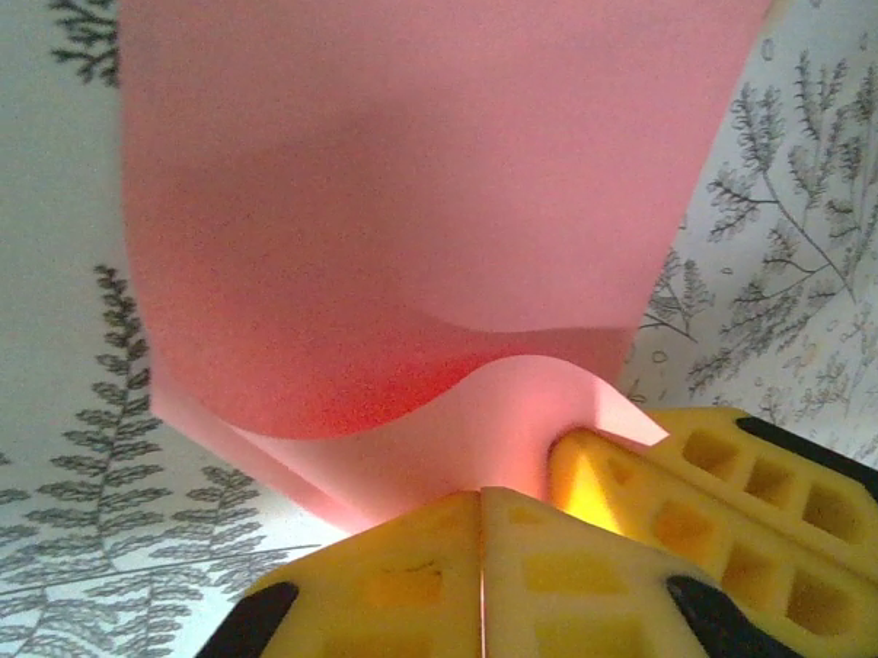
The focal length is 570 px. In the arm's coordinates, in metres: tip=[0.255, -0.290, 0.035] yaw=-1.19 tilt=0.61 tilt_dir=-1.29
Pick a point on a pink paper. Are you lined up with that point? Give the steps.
Pink paper: pixel (412, 173)
Going straight down, the gripper lands at: (428, 456)
Error right in the picture ≈ 0.002 m
Error up in the picture ≈ 0.053 m
Picture right, in the arm's axes = (cos(yaw), sin(yaw)) = (cos(-1.19), sin(-1.19)) = (0.372, -0.928)
Picture up, in the arm's axes = (-sin(yaw), cos(yaw)) = (0.928, 0.372)
Move = error right × picture right + error up × picture up = 0.002 × (0.372, -0.928) + 0.053 × (0.928, 0.372) = (0.050, 0.018) m
Goal = tip + move = (0.255, -0.290) + (0.050, 0.018) = (0.305, -0.272) m
Distance to move = √(0.050² + 0.018²) = 0.053 m
Lined up (within 0.02 m)? 0.053 ≥ 0.02, so no
